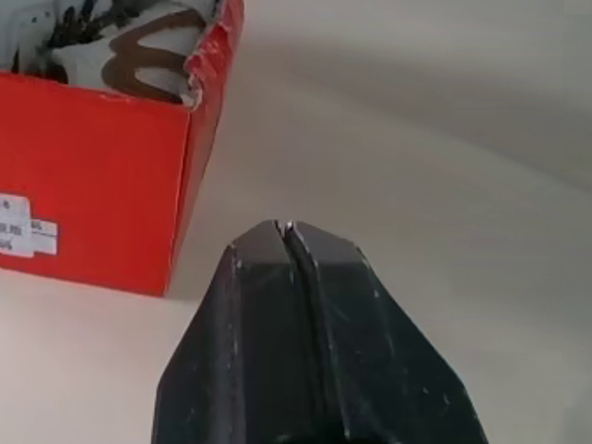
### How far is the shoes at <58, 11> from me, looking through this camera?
280 mm from the camera.

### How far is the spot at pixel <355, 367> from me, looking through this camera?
67 mm from the camera.

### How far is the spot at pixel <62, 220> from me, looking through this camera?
231 mm from the camera.

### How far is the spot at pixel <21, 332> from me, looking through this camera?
231 mm from the camera.

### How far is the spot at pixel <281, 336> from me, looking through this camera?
69 mm from the camera.

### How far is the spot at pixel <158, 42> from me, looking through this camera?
269 mm from the camera.

